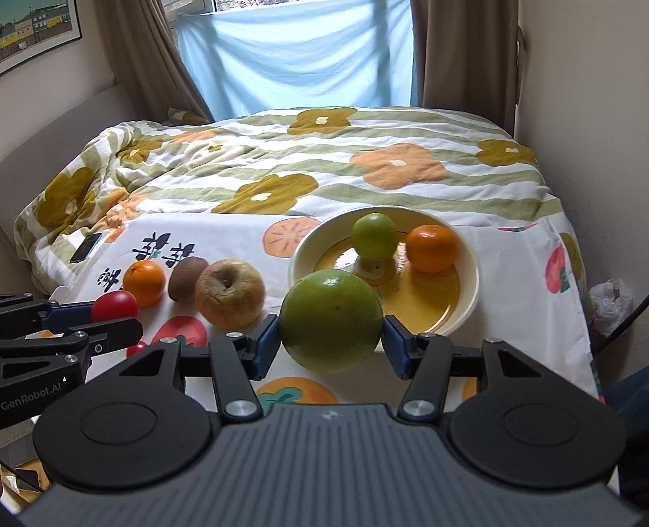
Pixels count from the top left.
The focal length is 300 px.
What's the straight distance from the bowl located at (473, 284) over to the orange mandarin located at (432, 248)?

5.6 cm

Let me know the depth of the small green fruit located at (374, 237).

31.6 cm

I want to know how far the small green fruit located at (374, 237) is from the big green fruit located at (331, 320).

20.8 cm

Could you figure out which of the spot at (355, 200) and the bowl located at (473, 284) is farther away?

the spot at (355, 200)

